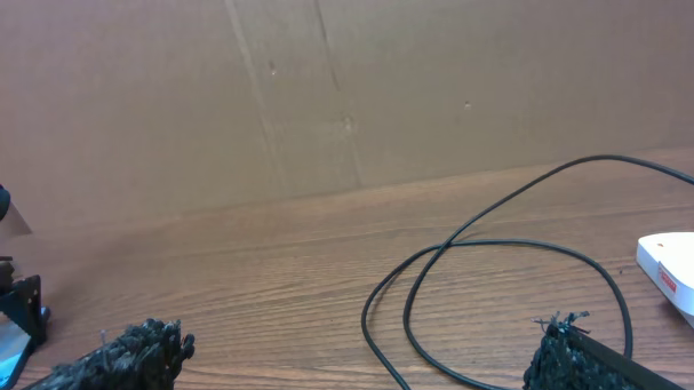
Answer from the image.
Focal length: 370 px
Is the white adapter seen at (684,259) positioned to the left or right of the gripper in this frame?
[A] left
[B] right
B
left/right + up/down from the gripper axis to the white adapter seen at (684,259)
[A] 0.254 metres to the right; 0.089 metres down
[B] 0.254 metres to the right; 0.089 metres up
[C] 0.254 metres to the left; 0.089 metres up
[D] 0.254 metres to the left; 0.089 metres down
A
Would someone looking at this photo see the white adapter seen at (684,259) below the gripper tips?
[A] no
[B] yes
A
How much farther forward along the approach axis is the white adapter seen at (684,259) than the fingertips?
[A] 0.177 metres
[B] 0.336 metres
A
